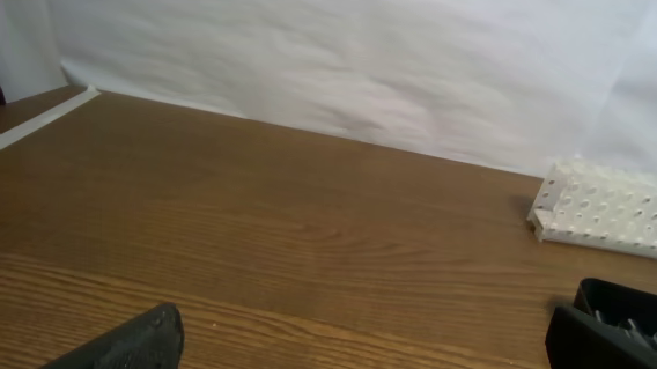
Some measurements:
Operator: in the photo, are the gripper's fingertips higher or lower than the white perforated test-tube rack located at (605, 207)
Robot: Lower
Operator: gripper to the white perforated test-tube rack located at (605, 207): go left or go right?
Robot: Right
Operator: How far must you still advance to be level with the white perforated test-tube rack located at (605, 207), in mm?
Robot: 332 mm
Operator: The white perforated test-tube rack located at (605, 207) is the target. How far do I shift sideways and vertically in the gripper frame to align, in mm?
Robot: 267 mm right; 142 mm down
